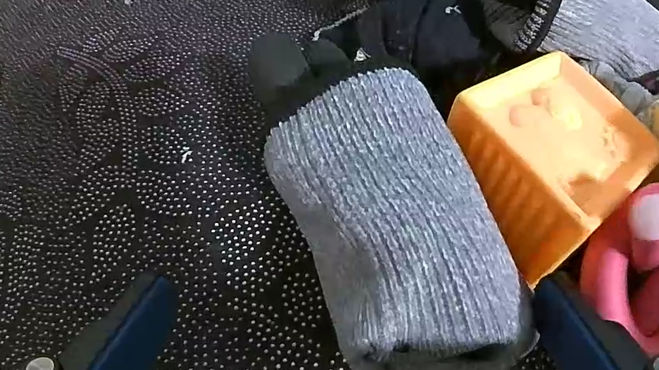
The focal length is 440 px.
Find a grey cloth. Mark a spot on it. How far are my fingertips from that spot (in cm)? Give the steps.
Where the fingertips would meet: at (353, 263), depth ≈ 13.1 cm
Grey cloth: at (424, 291), depth ≈ 9.0 cm
Forward = object depth - fingertip depth = 9.0 - 13.1 = -4.1 cm
Right of the fingertips ≈ 1.5 cm
Down from the fingertips ≈ -0.4 cm
Straight-line distance = sqrt(forward^2 + right^2 + down^2) = sqrt((-4.1)^2 + 1.5^2 + (-0.4)^2) = 4.4 cm
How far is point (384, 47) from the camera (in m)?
0.172
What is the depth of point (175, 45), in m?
0.201
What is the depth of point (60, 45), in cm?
19.9
